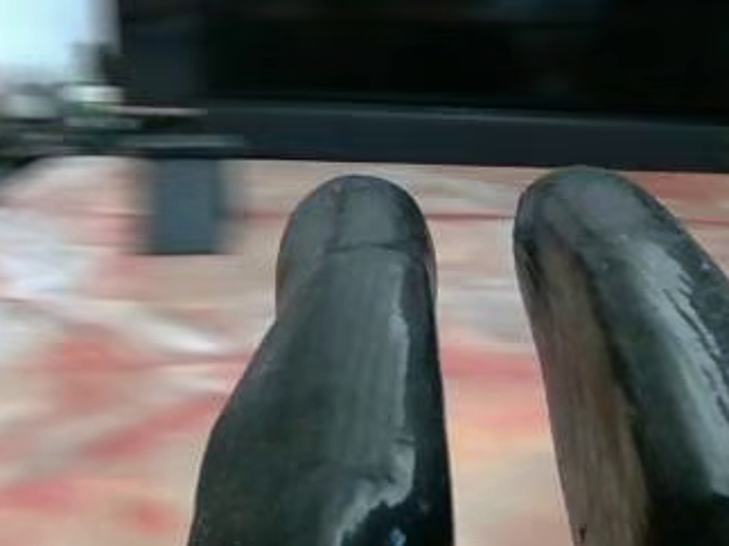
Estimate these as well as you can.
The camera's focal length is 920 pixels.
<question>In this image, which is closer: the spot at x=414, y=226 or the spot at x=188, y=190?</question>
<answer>spot at x=414, y=226</answer>
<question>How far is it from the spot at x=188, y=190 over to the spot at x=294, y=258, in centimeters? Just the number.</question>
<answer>56.7</answer>
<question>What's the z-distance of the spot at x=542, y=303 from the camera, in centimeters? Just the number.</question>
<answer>8.8</answer>
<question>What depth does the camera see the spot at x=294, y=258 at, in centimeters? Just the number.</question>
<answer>9.2</answer>
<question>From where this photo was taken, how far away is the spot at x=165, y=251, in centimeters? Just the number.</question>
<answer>64.3</answer>
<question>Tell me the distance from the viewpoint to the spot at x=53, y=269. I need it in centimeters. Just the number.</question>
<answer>61.8</answer>
